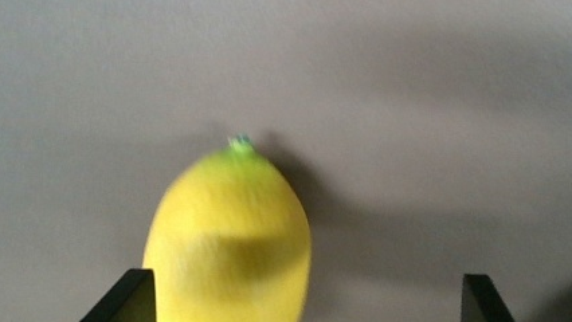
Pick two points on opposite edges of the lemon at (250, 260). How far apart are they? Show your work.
Real size ≈ 6.0 cm
Opposite edges: (143, 260), (310, 260)
Size in the image = 310 − 143 = 167 px
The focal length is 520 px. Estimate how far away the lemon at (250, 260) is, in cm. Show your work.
Depth = focal length × real size ÷ size in the image = 520 × 6.0 ÷ 167 = 18.7 cm
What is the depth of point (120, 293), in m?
0.138
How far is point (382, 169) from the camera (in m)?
0.225
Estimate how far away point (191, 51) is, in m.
0.219
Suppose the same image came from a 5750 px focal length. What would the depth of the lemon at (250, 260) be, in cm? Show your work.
Depth = focal length × real size ÷ size in the image = 5750 × 6.0 ÷ 167 = 206.6 cm
